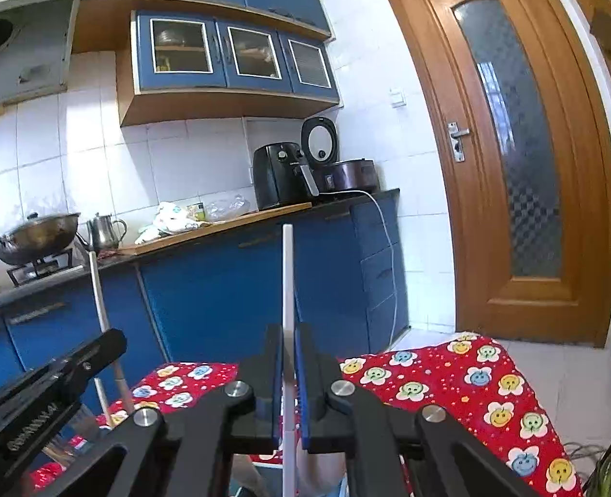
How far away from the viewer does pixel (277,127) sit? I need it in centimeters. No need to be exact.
roughly 157 cm
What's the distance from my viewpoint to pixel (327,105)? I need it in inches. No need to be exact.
roughly 59 in
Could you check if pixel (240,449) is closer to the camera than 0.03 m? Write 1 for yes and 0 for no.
0
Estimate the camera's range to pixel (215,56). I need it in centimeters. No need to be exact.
roughly 98 cm
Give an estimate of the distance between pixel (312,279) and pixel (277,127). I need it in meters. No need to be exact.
roughly 0.96 m
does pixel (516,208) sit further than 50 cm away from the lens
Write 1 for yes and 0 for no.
1
